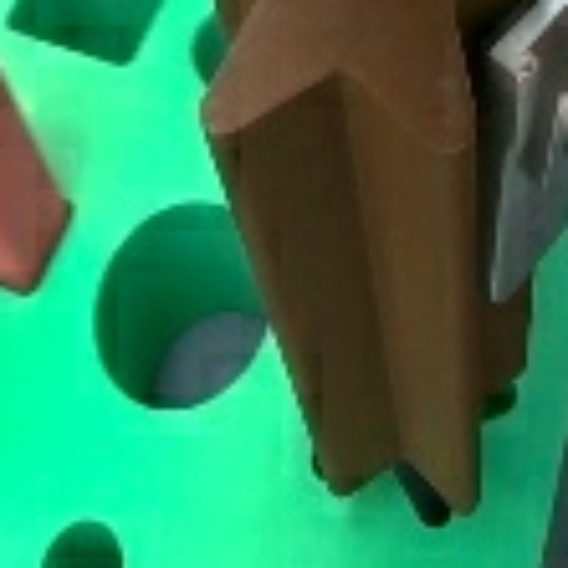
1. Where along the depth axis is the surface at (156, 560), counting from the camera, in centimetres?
approximately 21 centimetres
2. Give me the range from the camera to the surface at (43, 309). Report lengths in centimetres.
approximately 25 centimetres
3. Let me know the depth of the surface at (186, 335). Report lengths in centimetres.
approximately 28 centimetres
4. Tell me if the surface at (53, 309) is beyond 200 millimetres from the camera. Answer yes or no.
yes
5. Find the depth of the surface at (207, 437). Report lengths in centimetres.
approximately 22 centimetres
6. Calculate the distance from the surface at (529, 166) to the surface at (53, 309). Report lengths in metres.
approximately 0.17 metres
